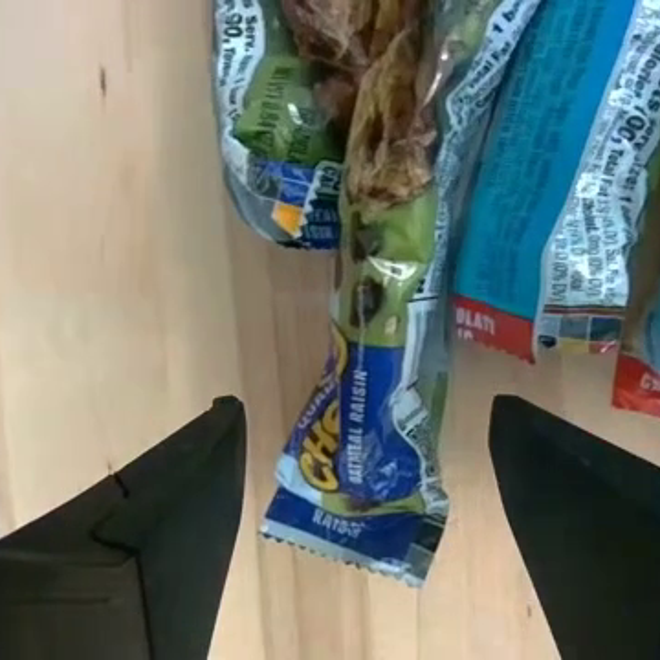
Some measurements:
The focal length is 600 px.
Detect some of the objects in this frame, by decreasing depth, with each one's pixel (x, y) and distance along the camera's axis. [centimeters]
green snack bar: [281, 154]; 10.5 cm
green snack bar: [360, 481]; 10.3 cm

